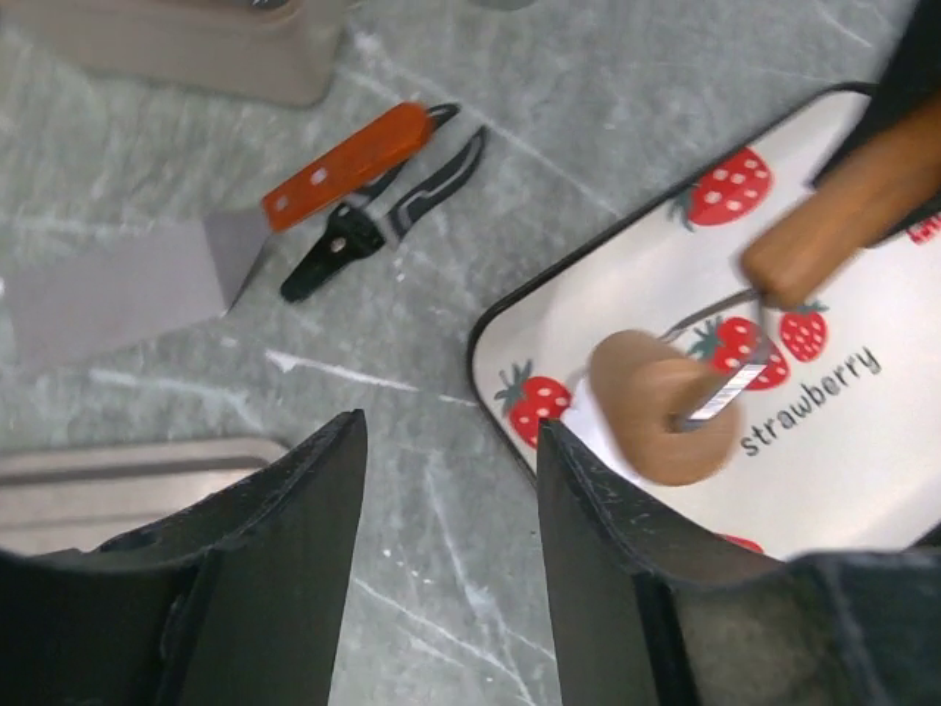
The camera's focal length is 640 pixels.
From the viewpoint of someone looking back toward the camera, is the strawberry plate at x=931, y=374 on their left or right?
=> left
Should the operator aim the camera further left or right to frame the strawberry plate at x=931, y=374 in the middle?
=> right
